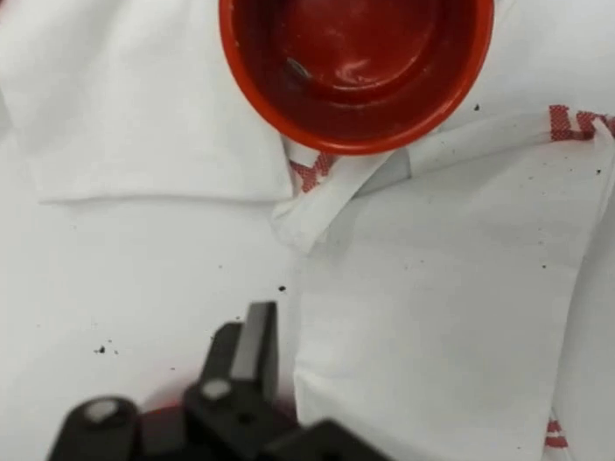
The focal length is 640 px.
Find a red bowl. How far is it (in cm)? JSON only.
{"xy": [358, 13], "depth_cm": 29.6}
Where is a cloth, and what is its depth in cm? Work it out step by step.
Position in the image: (439, 273)
Opposite edges: (320, 243), (568, 310)
Size in the image = sqrt((568 - 320)**2 + (310 - 243)**2) = 257 px
Real size ~ 13.7 cm
Depth = focal length * real size / size in the image = 640 * 13.7 / 257 = 34.1 cm
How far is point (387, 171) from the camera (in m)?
0.327
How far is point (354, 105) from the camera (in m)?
0.300
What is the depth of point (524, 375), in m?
0.361
